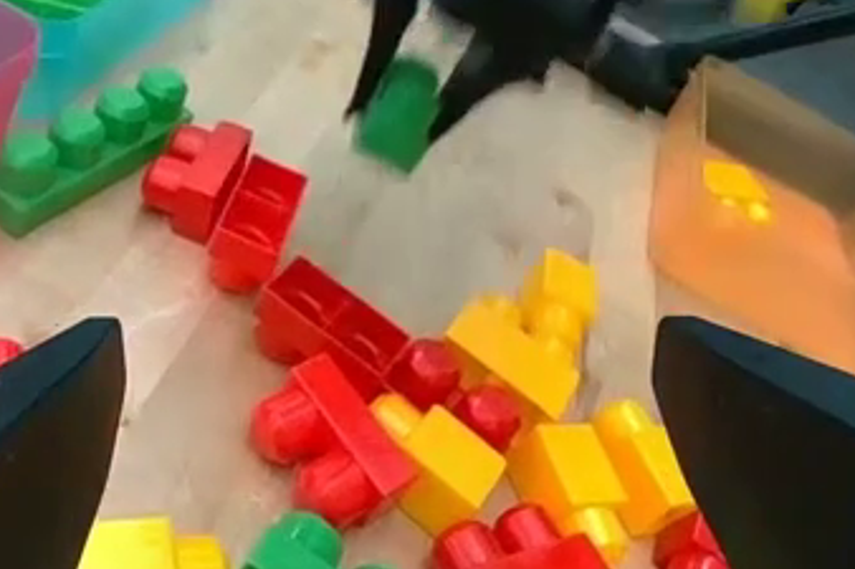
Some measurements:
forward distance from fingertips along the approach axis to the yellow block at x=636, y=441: 224 mm.
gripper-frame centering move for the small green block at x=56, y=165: Left by 127 mm, down by 49 mm.
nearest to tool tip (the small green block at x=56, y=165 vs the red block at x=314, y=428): The red block.
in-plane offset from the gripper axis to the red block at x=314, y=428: Left by 8 mm, down by 134 mm.
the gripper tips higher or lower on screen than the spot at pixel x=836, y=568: Higher.
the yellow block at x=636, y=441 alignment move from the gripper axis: Right by 141 mm, down by 168 mm.
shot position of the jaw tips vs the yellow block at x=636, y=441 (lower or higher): Higher.
